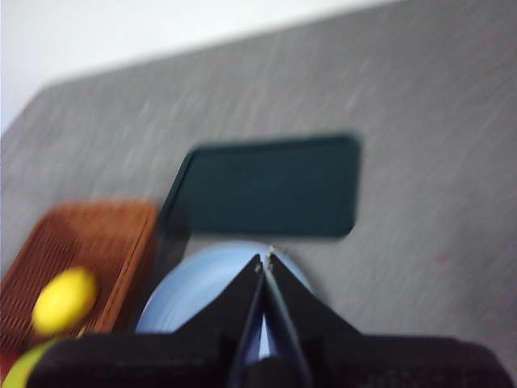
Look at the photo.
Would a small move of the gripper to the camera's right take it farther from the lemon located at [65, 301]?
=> yes
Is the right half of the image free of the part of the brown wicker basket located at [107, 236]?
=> yes
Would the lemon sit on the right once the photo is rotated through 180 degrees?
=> yes
